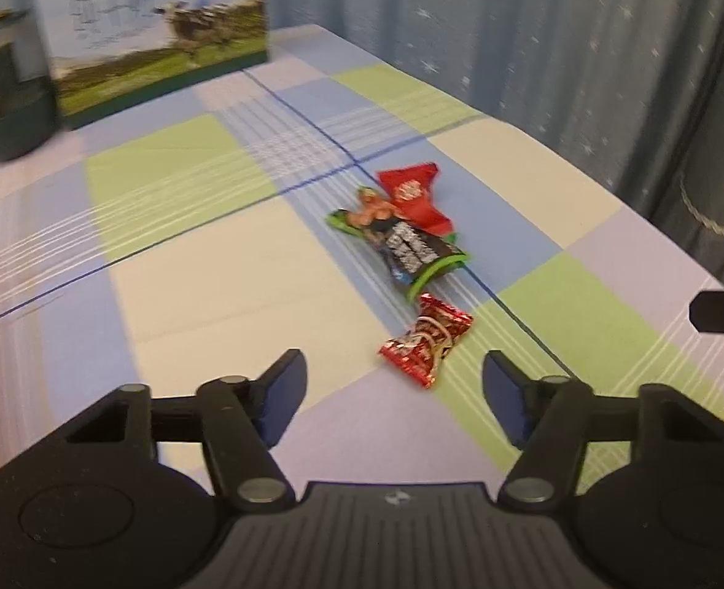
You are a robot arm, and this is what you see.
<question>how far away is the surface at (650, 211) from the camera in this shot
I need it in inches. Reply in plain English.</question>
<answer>The distance from the camera to the surface at (650, 211) is 48.6 in.</answer>
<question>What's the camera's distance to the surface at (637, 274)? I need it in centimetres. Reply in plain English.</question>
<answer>From the viewpoint of this photo, the surface at (637, 274) is 29.8 cm away.</answer>
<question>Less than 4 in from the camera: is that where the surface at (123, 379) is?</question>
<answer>no</answer>
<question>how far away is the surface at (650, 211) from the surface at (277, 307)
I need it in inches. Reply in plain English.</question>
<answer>Between the surface at (277, 307) and the surface at (650, 211), the distance is 54.3 in.</answer>
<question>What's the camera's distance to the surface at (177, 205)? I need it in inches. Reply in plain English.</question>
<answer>The surface at (177, 205) sits 13.8 in from the camera.</answer>
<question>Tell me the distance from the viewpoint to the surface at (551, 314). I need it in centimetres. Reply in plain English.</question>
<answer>Seen from the camera, the surface at (551, 314) lies at a depth of 27.9 cm.</answer>
